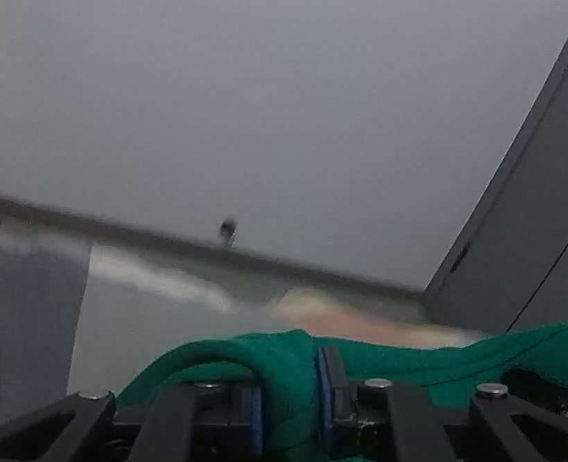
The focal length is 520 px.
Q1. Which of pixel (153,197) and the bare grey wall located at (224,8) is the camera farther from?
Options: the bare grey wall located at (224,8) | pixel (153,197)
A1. pixel (153,197)

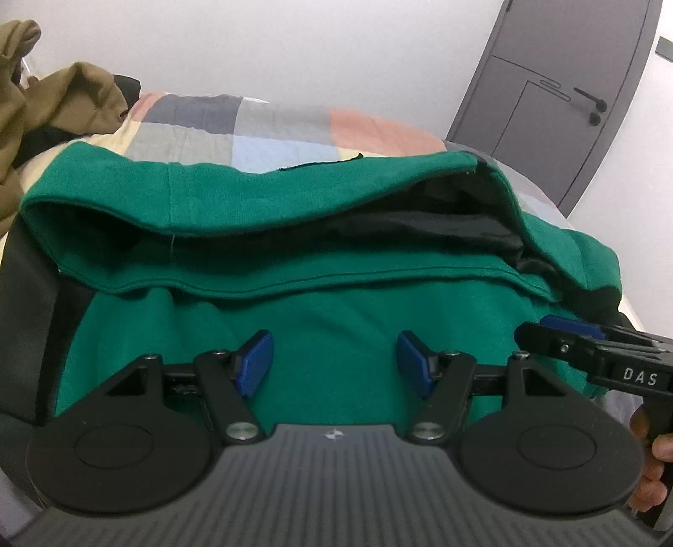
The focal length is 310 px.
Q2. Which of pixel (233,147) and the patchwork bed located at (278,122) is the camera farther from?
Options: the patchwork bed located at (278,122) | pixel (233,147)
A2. the patchwork bed located at (278,122)

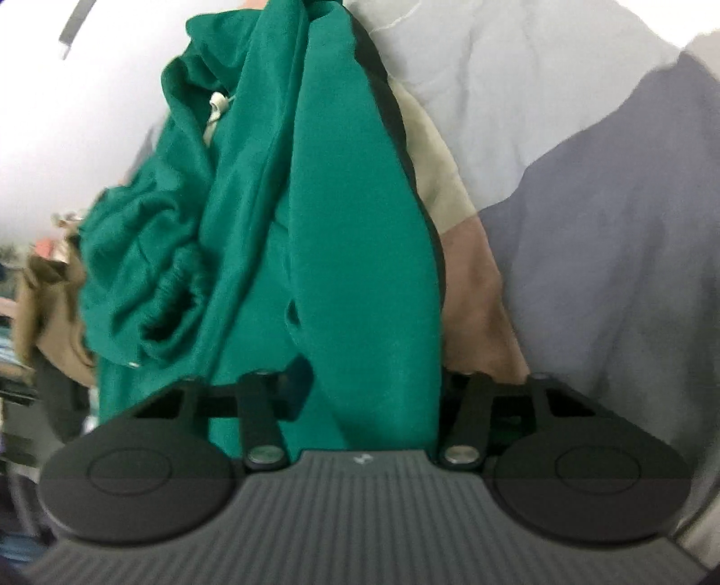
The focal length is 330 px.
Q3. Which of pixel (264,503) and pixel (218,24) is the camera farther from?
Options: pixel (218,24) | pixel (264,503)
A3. pixel (218,24)

